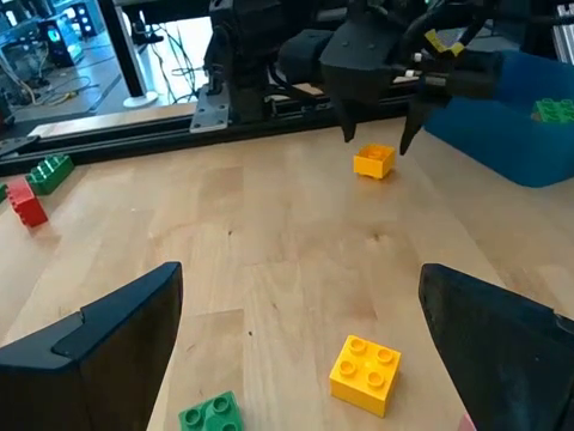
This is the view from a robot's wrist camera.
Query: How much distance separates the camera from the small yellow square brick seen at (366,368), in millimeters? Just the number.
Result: 217
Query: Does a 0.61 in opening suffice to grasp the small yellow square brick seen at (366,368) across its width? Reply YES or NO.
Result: NO
